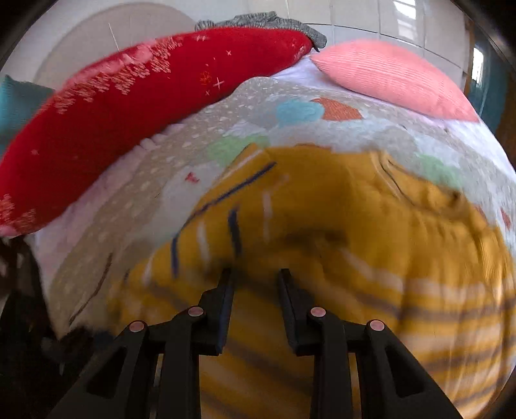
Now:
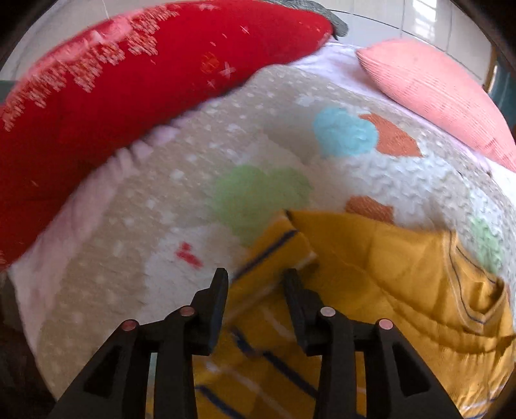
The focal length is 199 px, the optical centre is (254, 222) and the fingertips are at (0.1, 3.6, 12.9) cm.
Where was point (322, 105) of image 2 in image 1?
[284, 99]
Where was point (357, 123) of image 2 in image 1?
[308, 105]
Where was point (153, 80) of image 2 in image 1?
[168, 90]
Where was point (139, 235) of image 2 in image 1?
[160, 175]
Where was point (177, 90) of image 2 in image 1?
[184, 98]
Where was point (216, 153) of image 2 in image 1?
[212, 132]
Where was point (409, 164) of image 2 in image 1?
[351, 124]
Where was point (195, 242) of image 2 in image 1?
[198, 171]
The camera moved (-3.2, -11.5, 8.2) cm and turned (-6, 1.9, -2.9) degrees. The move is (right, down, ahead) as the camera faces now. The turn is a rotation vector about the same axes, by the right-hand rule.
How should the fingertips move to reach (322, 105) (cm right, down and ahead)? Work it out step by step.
Same point in image 1: (284, 99)
Lens distortion: too large to triangulate
Depth ≈ 23.8 cm
Right of the camera ≈ 9.8 cm
Down from the camera ≈ -16.7 cm
Offset = (right, down, depth) - fingertips = (9.8, -16.7, 23.8) - (0.1, 3.6, 12.9) = (9.7, -20.3, 10.9) cm
Would the fingertips close on that exact spot? no
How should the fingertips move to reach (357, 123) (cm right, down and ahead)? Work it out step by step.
Same point in image 1: (308, 105)
Lens distortion: too large to triangulate
Depth ≈ 21.5 cm
Right of the camera ≈ 13.7 cm
Down from the camera ≈ -13.2 cm
Offset = (right, down, depth) - fingertips = (13.7, -13.2, 21.5) - (0.1, 3.6, 12.9) = (13.6, -16.8, 8.6) cm
Would the fingertips close on that exact spot? no
